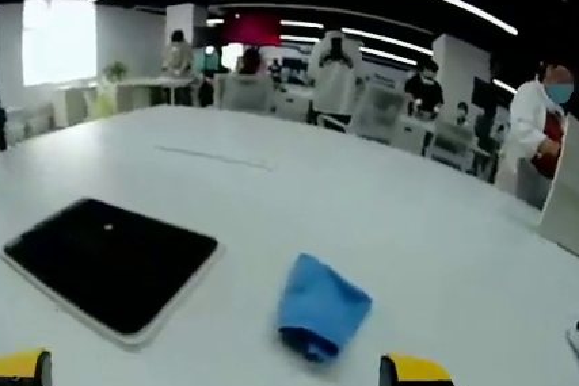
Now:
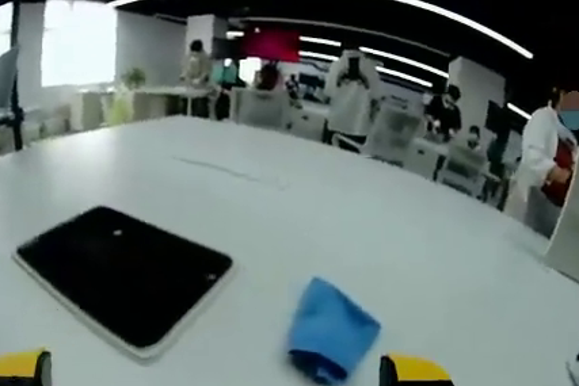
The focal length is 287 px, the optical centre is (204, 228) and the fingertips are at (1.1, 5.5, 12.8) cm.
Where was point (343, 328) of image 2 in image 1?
[334, 305]
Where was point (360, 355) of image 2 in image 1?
[352, 330]
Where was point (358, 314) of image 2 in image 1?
[350, 291]
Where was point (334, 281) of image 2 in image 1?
[323, 258]
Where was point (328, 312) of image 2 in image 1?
[319, 289]
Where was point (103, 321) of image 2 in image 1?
[91, 311]
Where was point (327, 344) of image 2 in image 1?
[318, 321]
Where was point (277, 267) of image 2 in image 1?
[264, 246]
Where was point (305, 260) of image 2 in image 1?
[293, 239]
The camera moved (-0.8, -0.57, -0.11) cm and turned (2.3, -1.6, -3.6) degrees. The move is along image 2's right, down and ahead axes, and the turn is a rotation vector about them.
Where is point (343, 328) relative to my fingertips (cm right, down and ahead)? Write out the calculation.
In image 1: (334, 305)
Lens distortion: too large to triangulate
Depth ≈ 21.3 cm
Right of the camera ≈ 11.9 cm
Down from the camera ≈ 8.5 cm
From the fingertips = (right, down, depth) - fingertips = (11.9, 8.5, 21.3) - (1.1, 5.5, 12.8) = (10.8, 3.0, 8.5) cm
If I closed now, would that point be between the fingertips? no
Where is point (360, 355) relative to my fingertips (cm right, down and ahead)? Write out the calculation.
In image 1: (352, 330)
Lens distortion: too large to triangulate
Depth ≈ 18.7 cm
Right of the camera ≈ 12.4 cm
Down from the camera ≈ 10.1 cm
From the fingertips = (right, down, depth) - fingertips = (12.4, 10.1, 18.7) - (1.1, 5.5, 12.8) = (11.3, 4.6, 5.9) cm
If I closed now, would that point be between the fingertips? no
